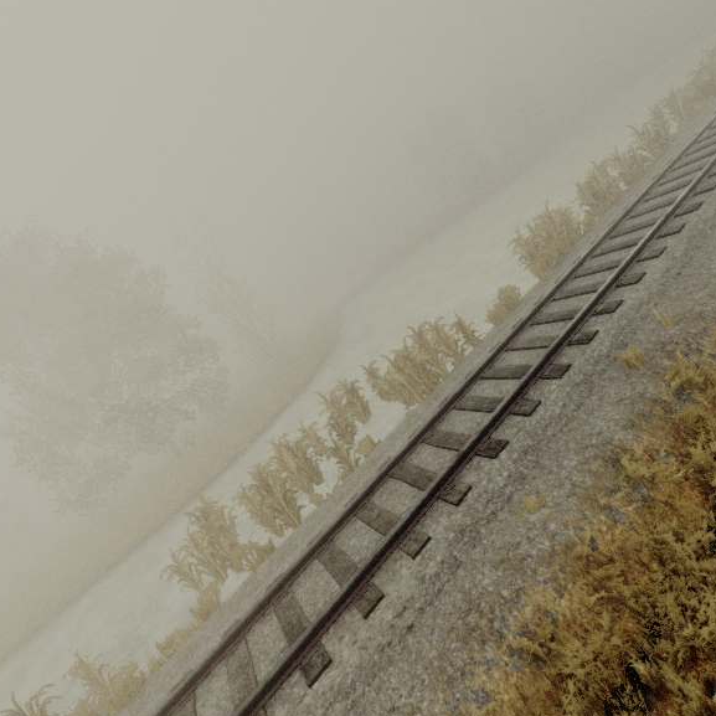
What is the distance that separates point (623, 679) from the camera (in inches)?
149

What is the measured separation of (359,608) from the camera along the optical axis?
544 cm

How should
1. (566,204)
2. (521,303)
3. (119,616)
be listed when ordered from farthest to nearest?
(566,204)
(119,616)
(521,303)

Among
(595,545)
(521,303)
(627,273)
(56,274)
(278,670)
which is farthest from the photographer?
(56,274)

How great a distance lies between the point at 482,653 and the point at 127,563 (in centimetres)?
1711

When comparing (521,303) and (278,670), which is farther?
(521,303)

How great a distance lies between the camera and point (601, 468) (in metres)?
5.27

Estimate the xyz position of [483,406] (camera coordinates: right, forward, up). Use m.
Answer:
(2.42, 7.78, -0.93)

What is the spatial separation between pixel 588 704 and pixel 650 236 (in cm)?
931

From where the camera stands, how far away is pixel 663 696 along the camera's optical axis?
3.57m

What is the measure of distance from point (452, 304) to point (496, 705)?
16413mm

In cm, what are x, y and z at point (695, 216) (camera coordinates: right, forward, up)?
(748, 902, 315)

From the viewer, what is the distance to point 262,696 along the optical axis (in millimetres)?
5119

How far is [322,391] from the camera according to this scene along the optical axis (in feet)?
66.2

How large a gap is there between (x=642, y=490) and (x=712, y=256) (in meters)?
5.46

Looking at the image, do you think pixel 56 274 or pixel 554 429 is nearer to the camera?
pixel 554 429

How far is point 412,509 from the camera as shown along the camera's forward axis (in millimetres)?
6200

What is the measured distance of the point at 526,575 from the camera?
467 cm

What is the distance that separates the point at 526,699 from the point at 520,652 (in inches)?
14.5

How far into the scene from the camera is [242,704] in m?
5.05

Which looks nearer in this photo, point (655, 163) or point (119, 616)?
point (119, 616)

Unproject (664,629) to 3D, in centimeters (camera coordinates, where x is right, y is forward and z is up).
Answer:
(280, 375, -249)
